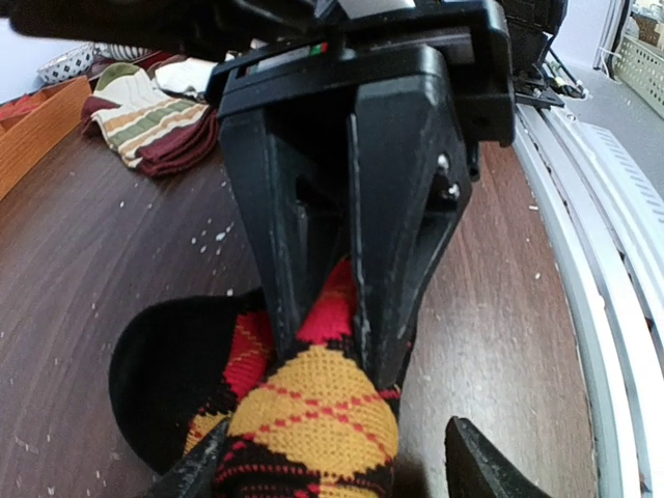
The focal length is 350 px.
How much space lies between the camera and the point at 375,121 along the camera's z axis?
74mm

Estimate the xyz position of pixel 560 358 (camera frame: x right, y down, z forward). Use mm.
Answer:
(97, 44, 129)

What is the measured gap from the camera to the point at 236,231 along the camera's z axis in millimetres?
184

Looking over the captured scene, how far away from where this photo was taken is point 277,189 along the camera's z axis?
93 mm

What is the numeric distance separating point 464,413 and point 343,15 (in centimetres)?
14.0

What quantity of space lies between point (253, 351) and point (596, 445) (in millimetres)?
142

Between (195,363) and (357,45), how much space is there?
11.7cm

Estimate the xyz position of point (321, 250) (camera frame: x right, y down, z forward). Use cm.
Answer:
(-0.7, -0.3, 11.3)

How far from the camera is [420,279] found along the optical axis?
10.4 cm

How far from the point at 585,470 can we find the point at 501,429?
0.139ft

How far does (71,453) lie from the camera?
10.0cm

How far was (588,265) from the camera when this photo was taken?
16.3cm

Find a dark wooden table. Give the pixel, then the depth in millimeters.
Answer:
(94,250), 176 millimeters

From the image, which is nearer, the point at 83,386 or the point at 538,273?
the point at 83,386

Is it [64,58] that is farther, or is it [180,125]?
[64,58]

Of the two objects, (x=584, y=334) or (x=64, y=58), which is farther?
(x=64, y=58)

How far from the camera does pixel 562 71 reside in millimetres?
389

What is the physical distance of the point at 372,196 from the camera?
78mm
